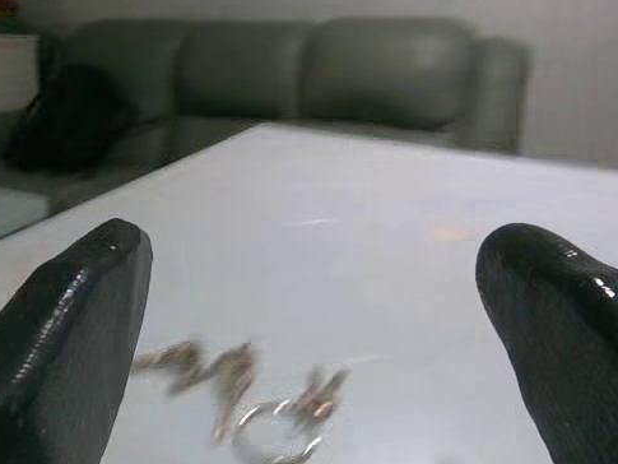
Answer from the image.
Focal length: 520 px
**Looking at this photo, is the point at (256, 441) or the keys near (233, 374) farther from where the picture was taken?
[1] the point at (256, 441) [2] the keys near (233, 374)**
[2] the keys near (233, 374)

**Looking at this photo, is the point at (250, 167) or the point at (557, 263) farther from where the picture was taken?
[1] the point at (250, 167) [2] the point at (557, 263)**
[1] the point at (250, 167)

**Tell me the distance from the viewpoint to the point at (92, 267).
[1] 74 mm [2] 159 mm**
[1] 74 mm

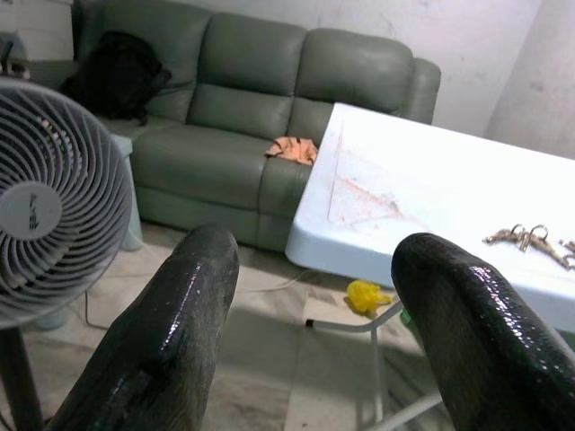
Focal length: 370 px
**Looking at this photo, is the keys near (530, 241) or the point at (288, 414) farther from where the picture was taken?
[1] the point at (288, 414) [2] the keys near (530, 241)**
[1] the point at (288, 414)

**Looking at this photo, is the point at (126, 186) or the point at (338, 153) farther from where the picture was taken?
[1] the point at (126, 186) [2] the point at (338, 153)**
[2] the point at (338, 153)

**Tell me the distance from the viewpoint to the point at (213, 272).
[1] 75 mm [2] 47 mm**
[1] 75 mm

